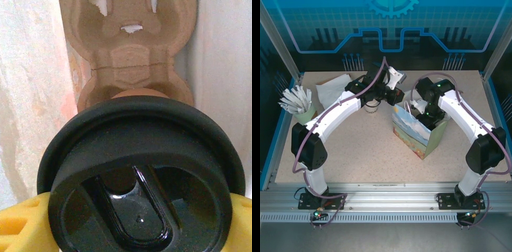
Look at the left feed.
Could you estimate how far point (x=75, y=194) is from the camera? (Unit: cm) Answer: 7.3
Could you estimate how far point (x=5, y=194) is from the camera? (Unit: cm) Answer: 11.8
Could you estimate how far the brown pulp cup carrier @ (x=134, y=52) is from the camera? (Unit: cm) Answer: 17.3
Could you estimate how far the takeout coffee @ (x=139, y=184) is from the camera? (Unit: cm) Answer: 7.5
Could you estimate how far point (x=70, y=133) is from the camera? (Unit: cm) Answer: 8.3
Could you estimate how far point (x=215, y=126) is from the camera? (Unit: cm) Answer: 7.9
